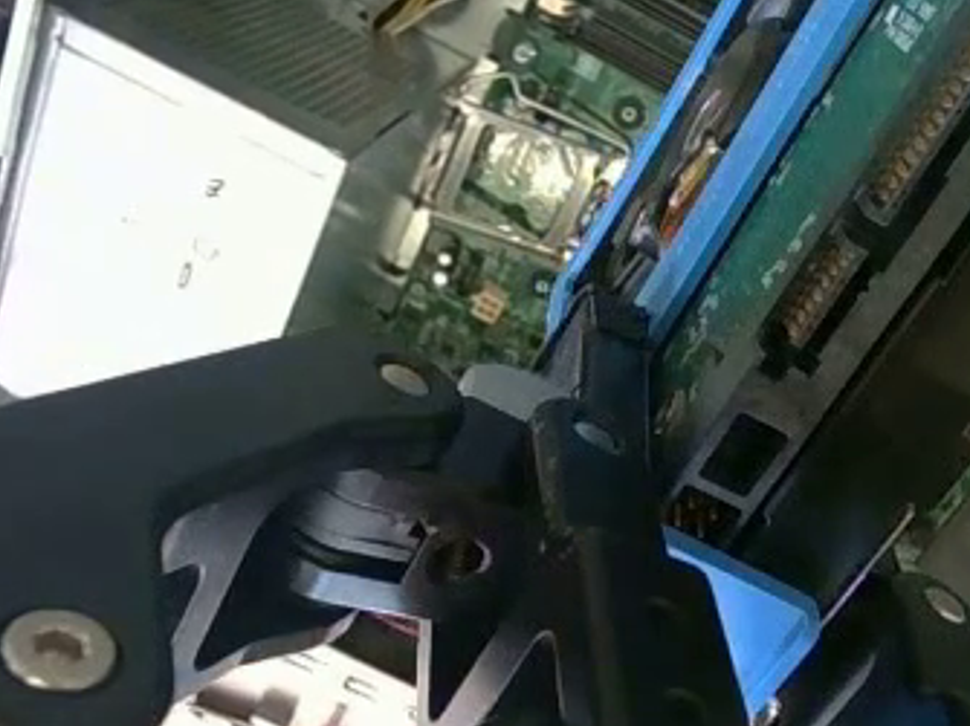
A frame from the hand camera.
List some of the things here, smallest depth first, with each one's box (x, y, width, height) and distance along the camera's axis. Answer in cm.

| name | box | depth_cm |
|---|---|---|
| green motherboard | [492, 14, 168, 128] | 41.2 |
| green motherboard | [385, 229, 174, 144] | 45.8 |

